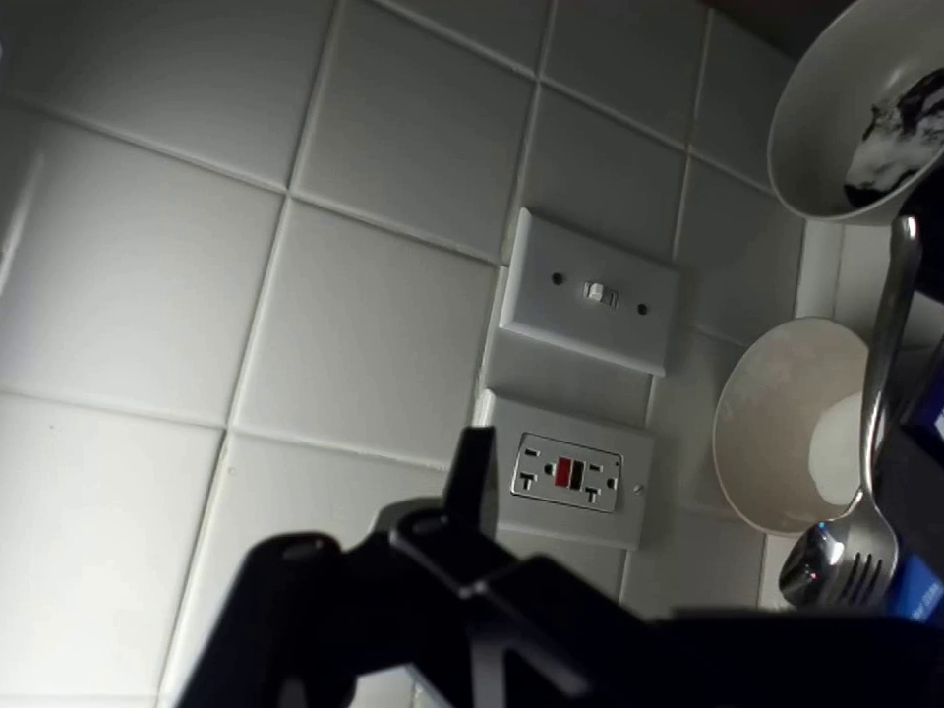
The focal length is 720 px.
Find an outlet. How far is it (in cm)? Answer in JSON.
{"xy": [564, 473], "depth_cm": 39.6}
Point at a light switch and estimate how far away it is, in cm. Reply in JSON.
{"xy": [590, 293], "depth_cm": 40.8}
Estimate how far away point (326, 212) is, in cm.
34.6
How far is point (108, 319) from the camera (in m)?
0.300
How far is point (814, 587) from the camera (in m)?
0.358
